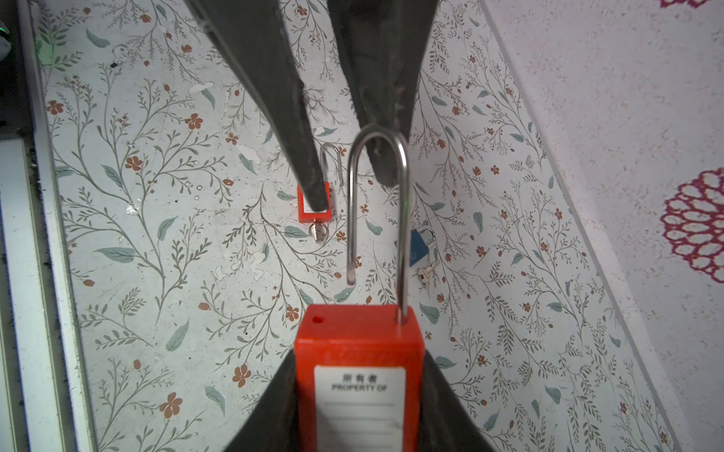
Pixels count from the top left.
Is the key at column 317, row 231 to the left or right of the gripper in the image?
Left.

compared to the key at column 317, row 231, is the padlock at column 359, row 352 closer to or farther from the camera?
Closer.

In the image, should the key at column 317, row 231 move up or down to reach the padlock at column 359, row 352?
Down.

